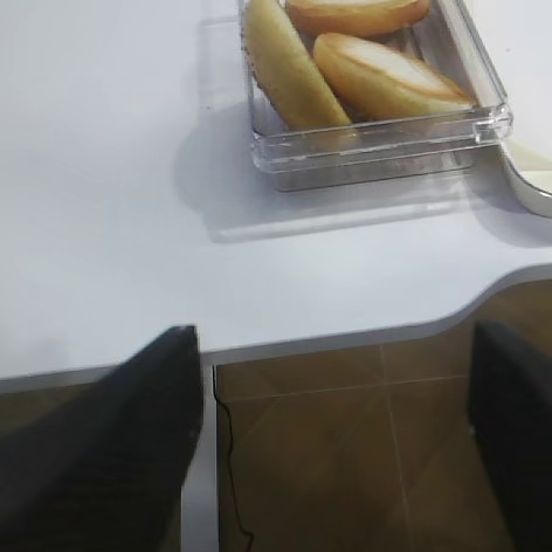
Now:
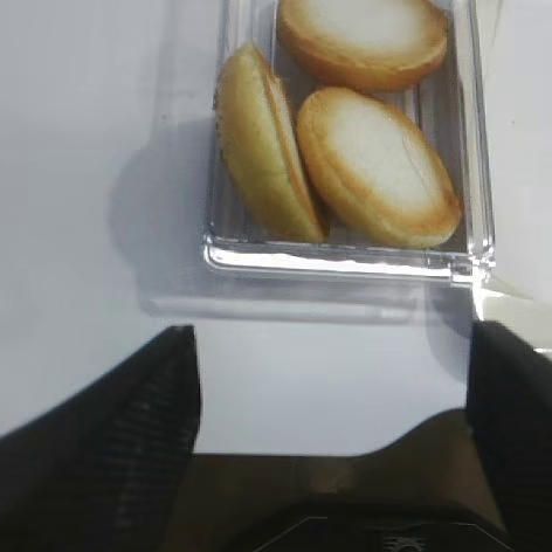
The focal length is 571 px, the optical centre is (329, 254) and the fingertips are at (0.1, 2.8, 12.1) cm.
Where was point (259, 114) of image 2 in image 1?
[276, 16]
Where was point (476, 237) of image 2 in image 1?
[491, 102]
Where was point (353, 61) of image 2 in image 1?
[350, 9]
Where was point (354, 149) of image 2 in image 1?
[364, 56]
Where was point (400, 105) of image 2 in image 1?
[400, 47]
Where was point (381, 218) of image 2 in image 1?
[397, 85]
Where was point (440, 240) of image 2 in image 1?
[457, 107]
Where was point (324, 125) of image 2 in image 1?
[334, 44]
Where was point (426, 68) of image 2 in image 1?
[413, 6]
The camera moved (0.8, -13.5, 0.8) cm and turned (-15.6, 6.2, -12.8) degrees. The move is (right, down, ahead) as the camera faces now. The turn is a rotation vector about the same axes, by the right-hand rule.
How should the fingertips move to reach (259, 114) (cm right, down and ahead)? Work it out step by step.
Same point in image 1: (276, 16)
Lens distortion: small
Corrected for the turn = (276, 16) rotated by (15.6, -6.2, 12.8) degrees = (282, -214)
Disparity in y = -214 - 114 = -328 px
Pixels from centre = -214 - 254 = -468 px
Depth = (focal length · move down - pixels from centre · move ahead) / disparity = (571 · (-13.5) - (-468) · 0.8) / (-328) = (-7708.5 - (-374.4)) / (-328) = -7334.1 / (-328) = 22.4 cm
Right of the camera = (x - centre x) · depth / focal length = (259 - 329) · 22.4 / 571 = -2.7 cm
Down from the camera = (y - centre y) · depth / focal length = (114 - 254) · 22.4 / 571 = -5.5 cm
From the fingertips = (right, down, depth) - fingertips = (-2.7, -5.5, 22.4) - (0.1, 2.8, 12.1) = (-2.8, -8.3, 10.3) cm
Between the fingers? no
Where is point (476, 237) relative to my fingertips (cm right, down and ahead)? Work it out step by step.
Same point in image 1: (491, 102)
Lens distortion: small
Corrected for the turn = (491, 102) rotated by (15.6, -6.2, 12.8) degrees = (490, -35)
Disparity in y = -35 - 237 = -272 px
Pixels from centre = -35 - 254 = -289 px
Depth = (focal length · move down - pixels from centre · move ahead) / disparity = (571 · (-13.5) - (-289) · 0.8) / (-272) = (-7708.5 - (-231.2)) / (-272) = -7477.3 / (-272) = 27.5 cm
Right of the camera = (x - centre x) · depth / focal length = (476 - 329) · 27.5 / 571 = 7.1 cm
Down from the camera = (y - centre y) · depth / focal length = (237 - 254) · 27.5 / 571 = -0.8 cm
From the fingertips = (right, down, depth) - fingertips = (7.1, -0.8, 27.5) - (0.1, 2.8, 12.1) = (7.0, -3.6, 15.4) cm
Between the fingers? no
